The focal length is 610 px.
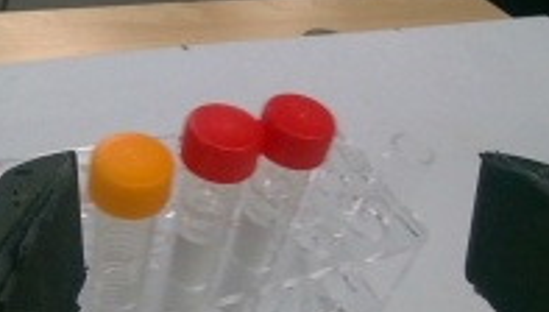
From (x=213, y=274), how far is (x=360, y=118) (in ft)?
0.811

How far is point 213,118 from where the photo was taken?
15.5 centimetres

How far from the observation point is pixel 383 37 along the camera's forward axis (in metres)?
0.516

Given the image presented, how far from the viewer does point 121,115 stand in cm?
35.4

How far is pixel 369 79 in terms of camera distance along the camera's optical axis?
17.96 inches

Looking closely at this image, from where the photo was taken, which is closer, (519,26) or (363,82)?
(363,82)

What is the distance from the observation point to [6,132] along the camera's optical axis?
319mm

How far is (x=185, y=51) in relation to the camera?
42.5 centimetres

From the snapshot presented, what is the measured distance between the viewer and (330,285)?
0.726 ft

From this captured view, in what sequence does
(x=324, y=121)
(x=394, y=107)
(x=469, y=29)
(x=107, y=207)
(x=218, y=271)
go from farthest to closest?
(x=469, y=29) > (x=394, y=107) > (x=218, y=271) > (x=324, y=121) > (x=107, y=207)

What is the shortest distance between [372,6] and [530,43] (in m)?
0.147

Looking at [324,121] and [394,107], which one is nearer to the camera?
[324,121]

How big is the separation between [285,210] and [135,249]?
0.046 meters

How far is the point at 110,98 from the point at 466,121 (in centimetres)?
24.7

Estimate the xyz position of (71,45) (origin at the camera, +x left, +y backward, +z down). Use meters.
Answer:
(0.149, -0.434, -0.081)

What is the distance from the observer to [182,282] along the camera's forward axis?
182mm

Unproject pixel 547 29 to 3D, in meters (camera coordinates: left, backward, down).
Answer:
(-0.258, -0.610, -0.120)

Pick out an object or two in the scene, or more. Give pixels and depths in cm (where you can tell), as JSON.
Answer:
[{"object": "clear plastic rack", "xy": [321, 268]}, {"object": "orange-capped tube", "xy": [129, 176], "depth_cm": 14.2}, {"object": "red-capped tube", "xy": [221, 143], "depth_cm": 15.0}]
